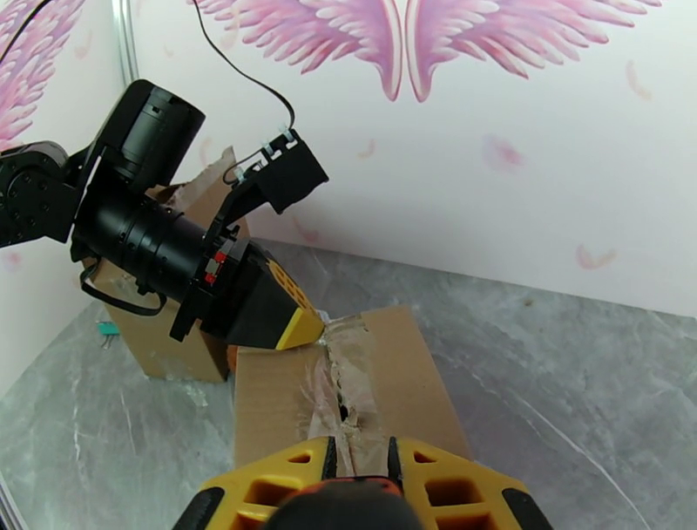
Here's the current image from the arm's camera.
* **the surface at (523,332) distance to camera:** 45.1 centimeters
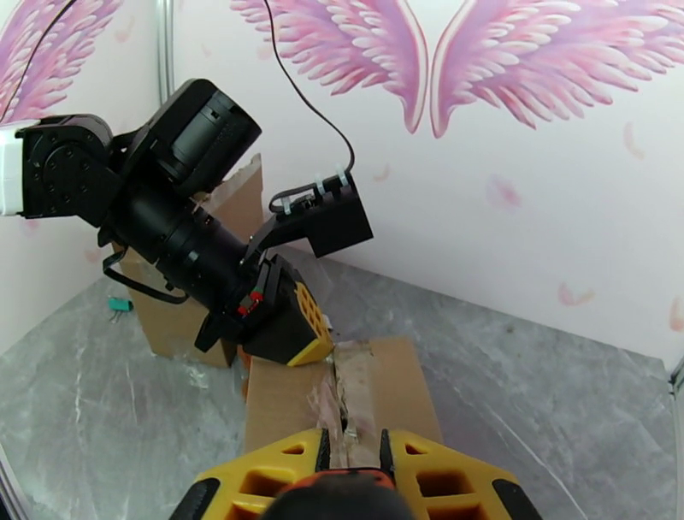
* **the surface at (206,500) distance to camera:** 5.2 centimeters
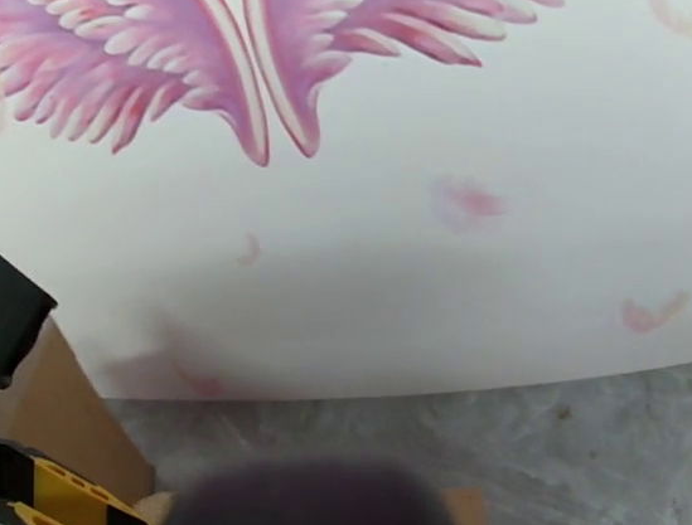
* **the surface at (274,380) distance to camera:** 55.6 centimeters
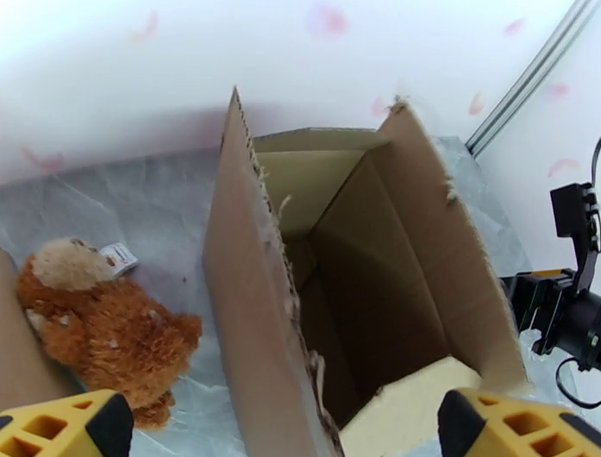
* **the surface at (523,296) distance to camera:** 25.8 centimeters
